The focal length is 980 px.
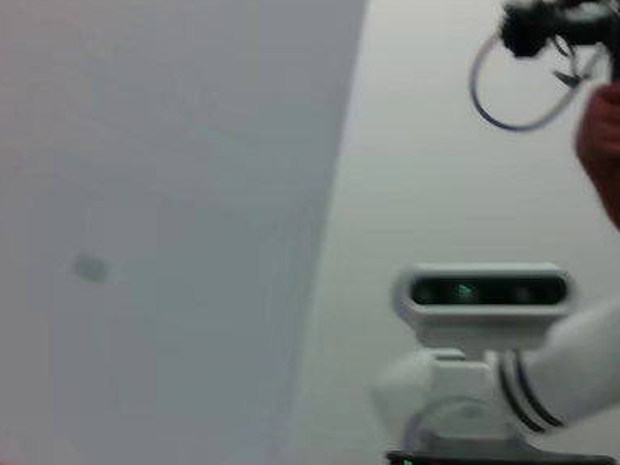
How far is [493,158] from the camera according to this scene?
2.652 m

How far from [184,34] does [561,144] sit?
1920mm

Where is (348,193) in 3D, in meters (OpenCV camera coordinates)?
(0.104, -0.104, 2.664)

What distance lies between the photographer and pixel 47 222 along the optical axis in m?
0.877

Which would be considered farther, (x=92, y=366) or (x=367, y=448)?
(x=367, y=448)

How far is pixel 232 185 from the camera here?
884 millimetres

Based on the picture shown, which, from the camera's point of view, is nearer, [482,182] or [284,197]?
[284,197]

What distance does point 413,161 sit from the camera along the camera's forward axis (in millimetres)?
2657

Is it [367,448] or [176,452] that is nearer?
[176,452]

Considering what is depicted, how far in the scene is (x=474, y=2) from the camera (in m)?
2.515

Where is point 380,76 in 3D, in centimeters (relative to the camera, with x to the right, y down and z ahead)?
(18.4, -40.9, 262.3)

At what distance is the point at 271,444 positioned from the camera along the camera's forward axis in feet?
2.833

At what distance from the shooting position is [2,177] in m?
0.879

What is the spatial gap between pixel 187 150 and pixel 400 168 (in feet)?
5.939

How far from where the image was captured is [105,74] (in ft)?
2.912

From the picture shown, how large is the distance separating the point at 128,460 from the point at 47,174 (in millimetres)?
269

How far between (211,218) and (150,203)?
57mm

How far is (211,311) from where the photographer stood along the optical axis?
87.4 centimetres

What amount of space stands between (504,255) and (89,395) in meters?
1.930

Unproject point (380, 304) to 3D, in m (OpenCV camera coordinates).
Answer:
(0.194, 0.199, 2.698)

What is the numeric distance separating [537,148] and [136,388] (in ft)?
6.457
